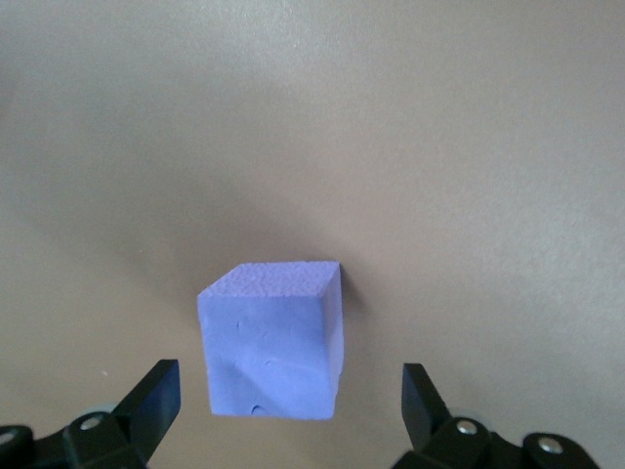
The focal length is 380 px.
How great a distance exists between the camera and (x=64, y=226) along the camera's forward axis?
0.238 m

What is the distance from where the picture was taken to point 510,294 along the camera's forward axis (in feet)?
0.662

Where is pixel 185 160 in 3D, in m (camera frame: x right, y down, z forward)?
(-0.075, -0.045, 0.218)

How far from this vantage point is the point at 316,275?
0.617 ft

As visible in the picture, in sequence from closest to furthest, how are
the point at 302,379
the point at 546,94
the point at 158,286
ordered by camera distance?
the point at 302,379 → the point at 546,94 → the point at 158,286

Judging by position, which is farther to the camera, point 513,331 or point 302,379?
point 513,331

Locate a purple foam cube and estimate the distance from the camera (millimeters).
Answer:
(274, 342), 160 millimeters

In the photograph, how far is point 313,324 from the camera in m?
0.156

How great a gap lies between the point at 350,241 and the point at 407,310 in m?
0.050

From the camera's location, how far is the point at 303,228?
0.214 m

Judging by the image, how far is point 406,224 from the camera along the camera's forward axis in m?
0.204

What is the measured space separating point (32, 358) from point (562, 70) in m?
0.362

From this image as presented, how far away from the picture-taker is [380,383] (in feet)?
0.727

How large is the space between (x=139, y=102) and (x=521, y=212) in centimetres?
21.9

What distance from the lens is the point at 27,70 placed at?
0.224 m

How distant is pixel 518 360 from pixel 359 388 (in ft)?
0.294

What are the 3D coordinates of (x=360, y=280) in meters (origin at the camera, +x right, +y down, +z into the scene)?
(0.025, 0.024, 0.214)

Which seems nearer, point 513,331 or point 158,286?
point 513,331
